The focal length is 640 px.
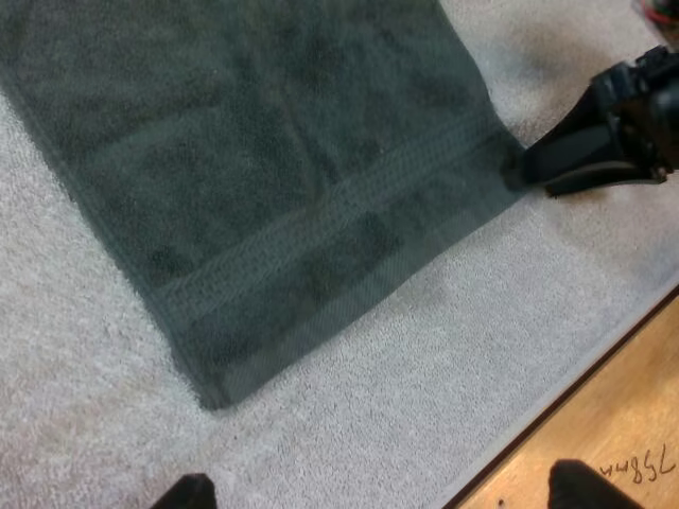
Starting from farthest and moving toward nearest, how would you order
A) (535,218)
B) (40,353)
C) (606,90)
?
(535,218) → (606,90) → (40,353)

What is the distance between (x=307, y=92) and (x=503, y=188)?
0.143 metres

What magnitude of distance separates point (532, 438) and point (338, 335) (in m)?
0.133

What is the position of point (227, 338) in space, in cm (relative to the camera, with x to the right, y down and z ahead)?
(-6.2, 3.6, 31.6)

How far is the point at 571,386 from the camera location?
40.2 cm

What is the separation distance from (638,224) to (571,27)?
0.152m

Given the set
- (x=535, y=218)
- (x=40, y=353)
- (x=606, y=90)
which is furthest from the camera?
(x=535, y=218)

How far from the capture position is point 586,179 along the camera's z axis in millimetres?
405

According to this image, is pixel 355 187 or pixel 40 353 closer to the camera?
pixel 40 353

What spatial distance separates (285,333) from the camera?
0.329 m

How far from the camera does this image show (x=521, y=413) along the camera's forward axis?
0.382 metres

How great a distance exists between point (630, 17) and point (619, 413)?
1.023 feet

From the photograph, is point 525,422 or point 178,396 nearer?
point 178,396

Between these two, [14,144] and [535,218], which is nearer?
[14,144]

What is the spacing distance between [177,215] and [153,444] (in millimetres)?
108

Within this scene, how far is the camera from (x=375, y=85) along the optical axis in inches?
15.08

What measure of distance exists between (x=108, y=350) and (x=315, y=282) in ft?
0.352

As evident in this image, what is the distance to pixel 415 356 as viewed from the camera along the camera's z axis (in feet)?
1.189

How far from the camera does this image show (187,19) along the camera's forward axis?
32.9 cm

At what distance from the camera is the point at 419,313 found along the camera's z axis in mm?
370

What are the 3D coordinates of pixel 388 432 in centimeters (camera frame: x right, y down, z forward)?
(1.9, 8.8, 34.4)

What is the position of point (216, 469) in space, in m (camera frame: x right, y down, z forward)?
(-0.064, 0.095, 0.303)

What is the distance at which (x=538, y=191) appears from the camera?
1.419 feet
